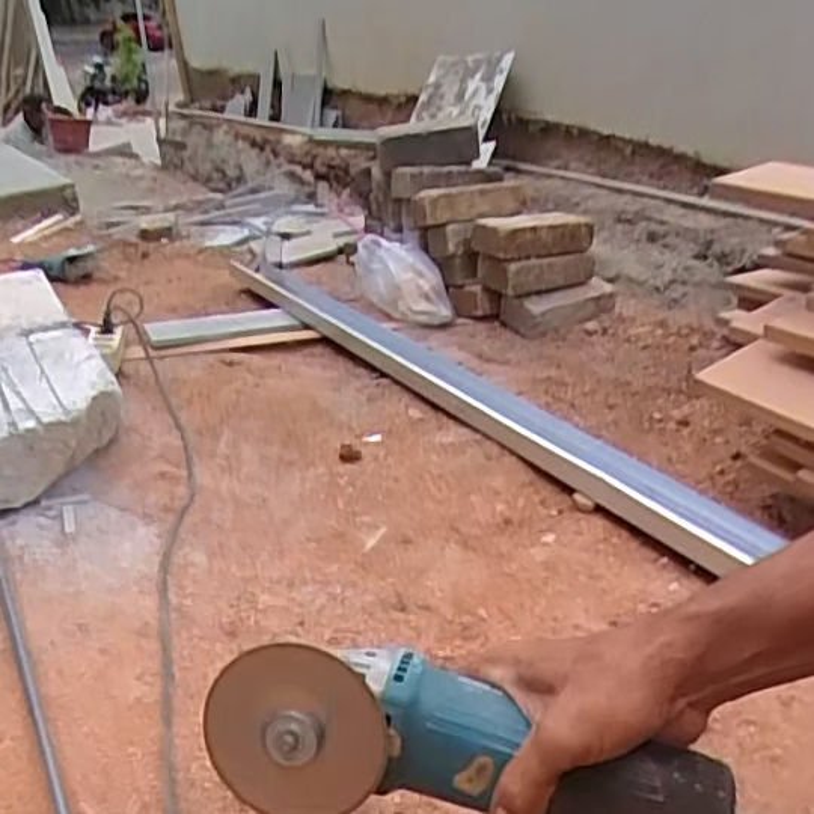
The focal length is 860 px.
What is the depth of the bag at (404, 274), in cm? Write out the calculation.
Endpoints: (356, 281), (443, 281)
Real span ≈ 17.0 cm
Span in the image = 443 - 356 = 87 px
Depth = focal length × real span / span in the image = 860 × 17.0 / 87 = 168.0 cm
